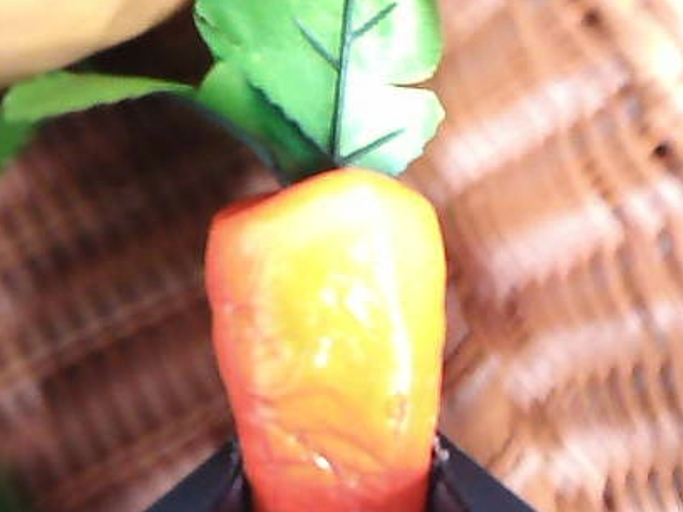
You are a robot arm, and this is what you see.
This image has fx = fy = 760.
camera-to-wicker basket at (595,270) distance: 136 mm
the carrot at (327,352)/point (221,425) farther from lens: Point (221,425)
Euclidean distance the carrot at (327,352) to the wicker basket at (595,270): 58 mm
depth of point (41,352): 142 mm
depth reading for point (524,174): 139 mm
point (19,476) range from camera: 136 mm
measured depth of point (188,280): 145 mm
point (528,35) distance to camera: 129 mm
